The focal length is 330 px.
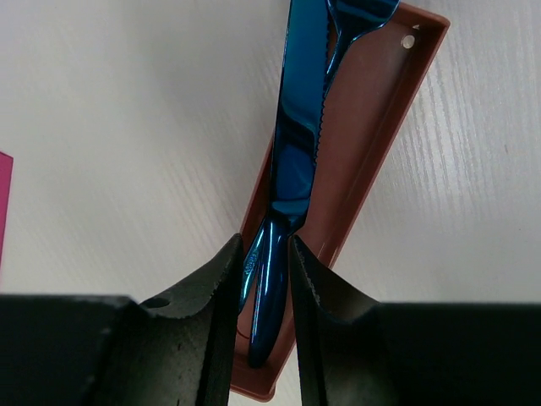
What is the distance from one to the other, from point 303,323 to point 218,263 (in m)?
0.038

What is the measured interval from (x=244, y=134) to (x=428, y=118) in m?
0.081

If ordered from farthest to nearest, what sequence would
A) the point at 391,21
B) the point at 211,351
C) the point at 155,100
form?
the point at 155,100, the point at 391,21, the point at 211,351

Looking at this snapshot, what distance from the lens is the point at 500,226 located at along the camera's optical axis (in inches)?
6.04

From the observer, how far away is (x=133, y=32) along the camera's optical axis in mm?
147

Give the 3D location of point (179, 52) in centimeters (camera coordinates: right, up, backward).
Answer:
(-4.1, 6.7, -14.7)

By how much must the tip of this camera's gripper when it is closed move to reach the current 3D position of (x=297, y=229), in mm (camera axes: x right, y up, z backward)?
(14, 6, -2)

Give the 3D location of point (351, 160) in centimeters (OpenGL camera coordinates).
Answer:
(3.6, 1.9, -15.1)

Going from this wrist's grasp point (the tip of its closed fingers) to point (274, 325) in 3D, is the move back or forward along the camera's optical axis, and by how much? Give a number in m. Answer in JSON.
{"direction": "forward", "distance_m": 0.027}

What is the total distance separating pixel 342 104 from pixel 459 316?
124 millimetres

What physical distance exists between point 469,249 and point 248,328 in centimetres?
12.2

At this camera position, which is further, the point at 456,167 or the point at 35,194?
the point at 35,194

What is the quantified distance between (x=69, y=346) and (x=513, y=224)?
0.179m

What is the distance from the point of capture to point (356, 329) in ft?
0.139

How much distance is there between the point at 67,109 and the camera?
16.6 cm

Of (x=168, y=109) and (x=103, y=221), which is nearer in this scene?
(x=168, y=109)

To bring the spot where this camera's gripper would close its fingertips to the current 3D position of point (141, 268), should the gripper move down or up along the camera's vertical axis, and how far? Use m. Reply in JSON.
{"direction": "down", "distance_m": 0.021}

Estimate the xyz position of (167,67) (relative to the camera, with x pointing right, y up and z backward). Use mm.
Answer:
(-47, 62, -150)

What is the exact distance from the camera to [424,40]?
129 millimetres

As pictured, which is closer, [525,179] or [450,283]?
[525,179]

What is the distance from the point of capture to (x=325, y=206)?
161 millimetres

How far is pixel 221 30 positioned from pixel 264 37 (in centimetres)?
1.9

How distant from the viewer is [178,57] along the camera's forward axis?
0.148m

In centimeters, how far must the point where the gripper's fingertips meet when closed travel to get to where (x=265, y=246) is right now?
0.6

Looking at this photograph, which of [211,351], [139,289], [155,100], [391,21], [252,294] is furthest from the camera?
[139,289]

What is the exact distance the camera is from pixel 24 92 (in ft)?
0.543

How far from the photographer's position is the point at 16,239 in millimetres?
203
